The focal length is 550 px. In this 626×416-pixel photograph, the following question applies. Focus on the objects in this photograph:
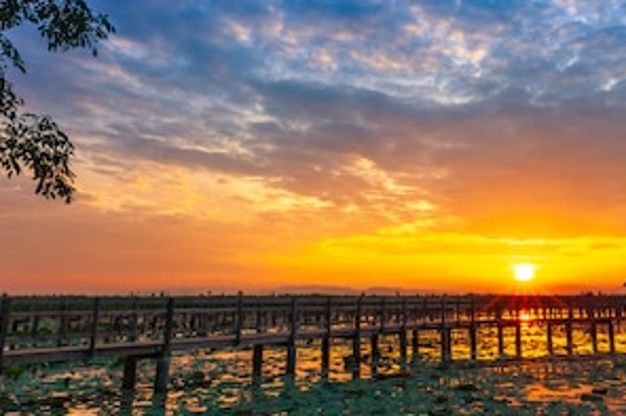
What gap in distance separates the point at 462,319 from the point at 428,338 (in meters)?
10.4

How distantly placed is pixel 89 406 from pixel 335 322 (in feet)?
53.5

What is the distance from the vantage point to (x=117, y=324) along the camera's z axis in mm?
36211

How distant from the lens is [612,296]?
37.4 m

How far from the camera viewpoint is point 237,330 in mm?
19011

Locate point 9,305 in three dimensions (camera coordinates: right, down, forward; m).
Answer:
(-6.50, 2.08, 14.06)

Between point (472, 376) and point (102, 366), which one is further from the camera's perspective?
point (102, 366)

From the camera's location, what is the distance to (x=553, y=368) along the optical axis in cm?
2251

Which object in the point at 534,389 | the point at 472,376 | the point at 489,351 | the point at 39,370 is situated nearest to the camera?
the point at 534,389

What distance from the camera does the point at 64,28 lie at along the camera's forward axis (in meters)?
9.33

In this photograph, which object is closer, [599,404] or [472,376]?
[599,404]

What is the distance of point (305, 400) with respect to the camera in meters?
15.3

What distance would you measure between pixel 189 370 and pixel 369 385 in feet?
30.9

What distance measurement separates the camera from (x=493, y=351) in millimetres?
32625

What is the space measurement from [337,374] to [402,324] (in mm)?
6228

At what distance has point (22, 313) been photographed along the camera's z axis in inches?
764

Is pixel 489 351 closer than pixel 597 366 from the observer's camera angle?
No

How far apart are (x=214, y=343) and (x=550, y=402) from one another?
10.3 metres

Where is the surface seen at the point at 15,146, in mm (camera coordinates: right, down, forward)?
(-4496, -1025, 9649)

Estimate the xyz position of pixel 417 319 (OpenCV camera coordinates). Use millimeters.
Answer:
(5909, 5934, 29516)

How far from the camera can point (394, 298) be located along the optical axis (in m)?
26.5

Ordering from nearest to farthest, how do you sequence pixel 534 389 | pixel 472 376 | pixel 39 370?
pixel 534 389 < pixel 472 376 < pixel 39 370

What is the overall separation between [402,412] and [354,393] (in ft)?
10.0
